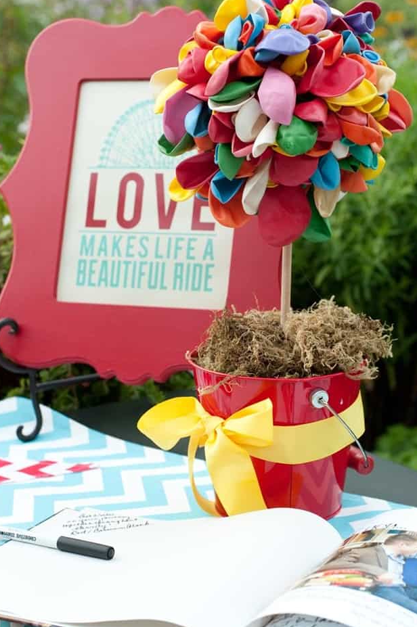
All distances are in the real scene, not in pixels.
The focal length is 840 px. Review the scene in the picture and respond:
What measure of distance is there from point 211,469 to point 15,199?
61cm

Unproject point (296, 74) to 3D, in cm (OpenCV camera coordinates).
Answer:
(9, -24, 85)

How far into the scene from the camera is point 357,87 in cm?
85

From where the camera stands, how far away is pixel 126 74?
1.27 meters

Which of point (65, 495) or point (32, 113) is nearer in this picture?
point (65, 495)

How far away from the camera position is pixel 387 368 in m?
2.02

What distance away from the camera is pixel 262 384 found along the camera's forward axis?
2.93 ft

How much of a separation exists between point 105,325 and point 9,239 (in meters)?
0.49

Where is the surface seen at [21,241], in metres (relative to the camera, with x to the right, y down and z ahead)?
(-0.29, -0.11, 1.30)

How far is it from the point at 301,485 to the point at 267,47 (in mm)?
471

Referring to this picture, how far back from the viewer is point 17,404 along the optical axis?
4.47 feet

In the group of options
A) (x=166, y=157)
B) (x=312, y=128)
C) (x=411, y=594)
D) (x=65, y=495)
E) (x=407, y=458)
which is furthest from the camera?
(x=407, y=458)

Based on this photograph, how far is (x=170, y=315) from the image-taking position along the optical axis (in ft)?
3.98

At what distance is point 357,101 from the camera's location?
84 cm

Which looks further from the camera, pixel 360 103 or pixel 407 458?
pixel 407 458

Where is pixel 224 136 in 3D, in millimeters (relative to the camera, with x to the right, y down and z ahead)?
(17, -183, 865)

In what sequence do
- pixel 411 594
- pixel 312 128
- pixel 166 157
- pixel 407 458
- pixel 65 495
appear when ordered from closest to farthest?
1. pixel 411 594
2. pixel 312 128
3. pixel 65 495
4. pixel 166 157
5. pixel 407 458

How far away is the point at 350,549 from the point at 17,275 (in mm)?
736

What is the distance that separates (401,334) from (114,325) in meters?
0.97

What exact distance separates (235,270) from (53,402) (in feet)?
1.79

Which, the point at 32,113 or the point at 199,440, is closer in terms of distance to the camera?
the point at 199,440

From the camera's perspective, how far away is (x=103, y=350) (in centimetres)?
124

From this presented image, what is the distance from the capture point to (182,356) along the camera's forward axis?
1206 mm
